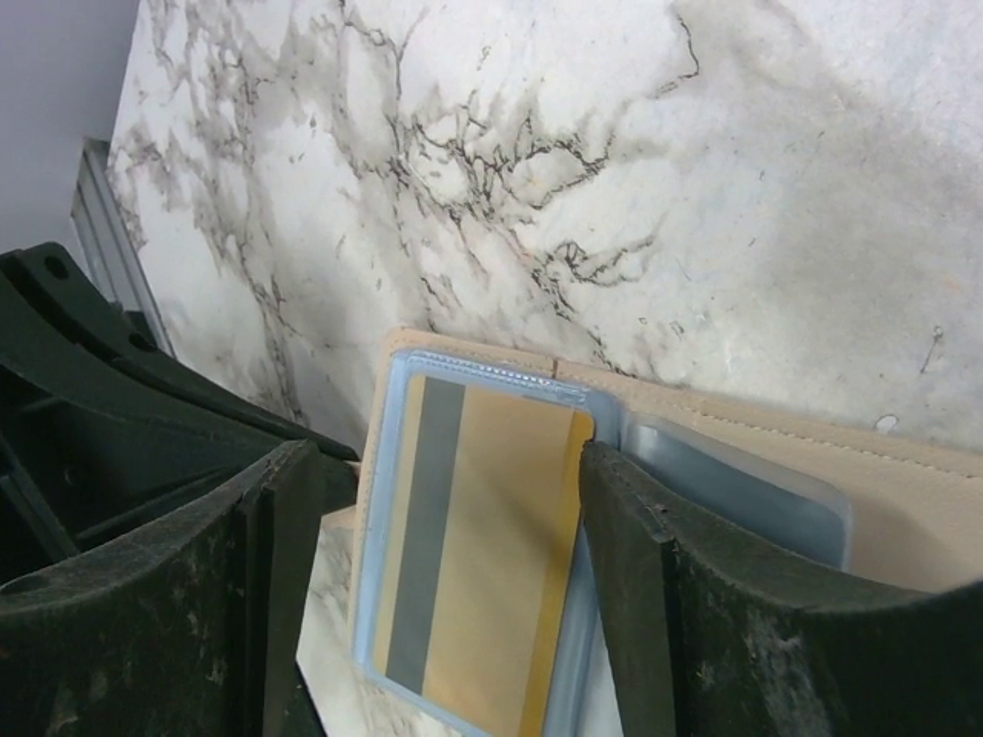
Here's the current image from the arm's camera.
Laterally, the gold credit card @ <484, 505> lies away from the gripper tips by 0.8 centimeters right.
